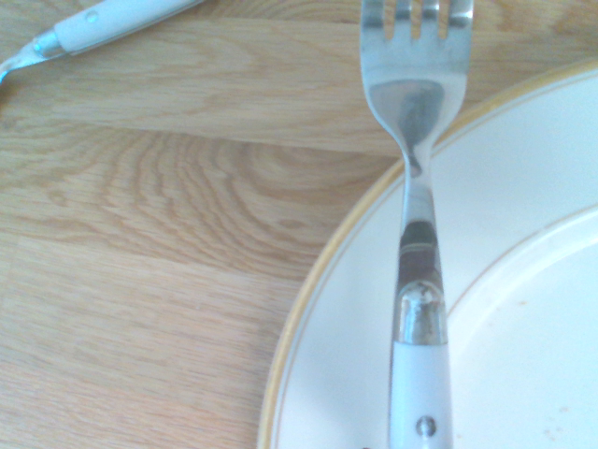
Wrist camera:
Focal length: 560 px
<question>Depth of the plate at <523, 309> from the viewer?</question>
<answer>17.9 cm.</answer>
<question>Give the depth of pixel <532, 55> relative to the camera.</question>
<answer>20.2 cm.</answer>
<question>Distance from camera to pixel <214, 295> minus distance to the fork at <417, 179>: what is it?</question>
<answer>6.6 cm.</answer>
<question>Which is further into the scene, pixel <268, 132> or pixel <417, 354>?</question>
<answer>Pixel <268, 132>.</answer>
<question>Give me the direct distance from the plate at <523, 309> to the fork at <417, 179>.</question>
<answer>6.4 cm.</answer>
